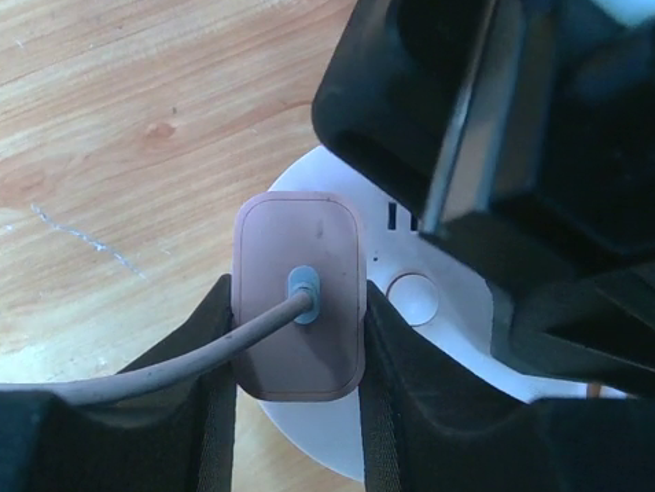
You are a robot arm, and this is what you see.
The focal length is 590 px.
the depth at point <192, 292>, in centimeters?
Answer:
19.1
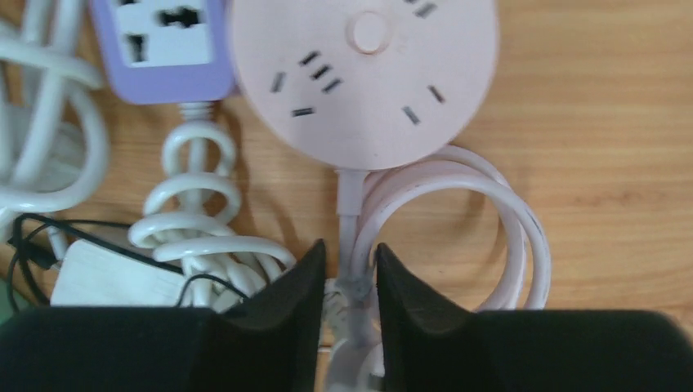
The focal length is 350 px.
the depth at point <87, 221>, in centimeters?
Answer:
18.1
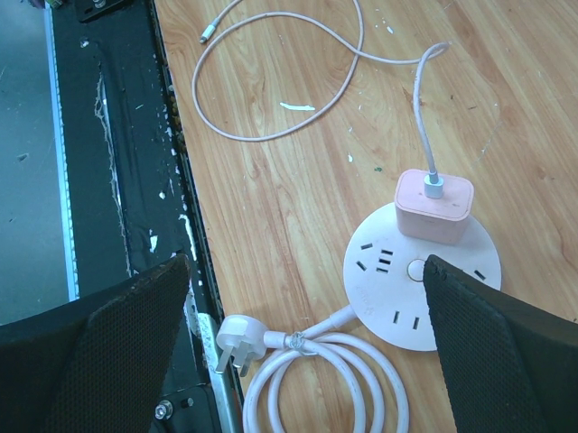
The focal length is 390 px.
the depth at point <297, 245>, in centimeters?
Answer:
30.9
